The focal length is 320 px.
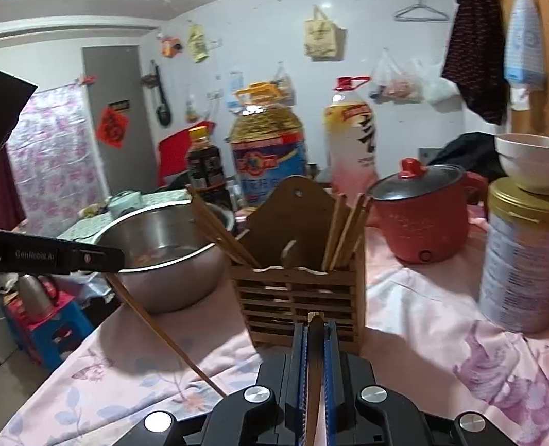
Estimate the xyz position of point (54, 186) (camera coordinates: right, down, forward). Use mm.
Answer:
(-1774, -330, 2091)

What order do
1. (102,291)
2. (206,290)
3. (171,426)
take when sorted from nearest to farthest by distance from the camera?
1. (171,426)
2. (206,290)
3. (102,291)

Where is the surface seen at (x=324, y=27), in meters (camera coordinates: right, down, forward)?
(0.327, -1.516, 2.089)

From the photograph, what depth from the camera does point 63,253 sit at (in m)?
0.132

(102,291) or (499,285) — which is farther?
(102,291)

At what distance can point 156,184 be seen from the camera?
126.07 inches

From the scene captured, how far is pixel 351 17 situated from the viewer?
212.0 cm

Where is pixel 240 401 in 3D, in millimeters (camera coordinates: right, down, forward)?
(-11, 48, 75)

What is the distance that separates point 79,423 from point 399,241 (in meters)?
0.542

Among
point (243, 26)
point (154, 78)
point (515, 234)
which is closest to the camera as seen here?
point (515, 234)

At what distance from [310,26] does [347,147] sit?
2066mm

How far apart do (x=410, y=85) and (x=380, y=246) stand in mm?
2099

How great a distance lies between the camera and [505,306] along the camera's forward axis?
303 millimetres

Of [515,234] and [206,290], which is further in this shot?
[206,290]

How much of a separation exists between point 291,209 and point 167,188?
2570 mm

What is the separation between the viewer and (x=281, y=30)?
93.59 inches

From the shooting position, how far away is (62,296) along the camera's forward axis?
124.1cm

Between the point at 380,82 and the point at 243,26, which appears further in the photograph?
the point at 243,26

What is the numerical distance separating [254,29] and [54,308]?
101.74 inches

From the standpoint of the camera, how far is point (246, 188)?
70.9 centimetres

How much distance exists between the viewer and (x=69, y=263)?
5.33 inches

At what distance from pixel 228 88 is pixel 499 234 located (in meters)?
2.879

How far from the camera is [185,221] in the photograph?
2.112 ft
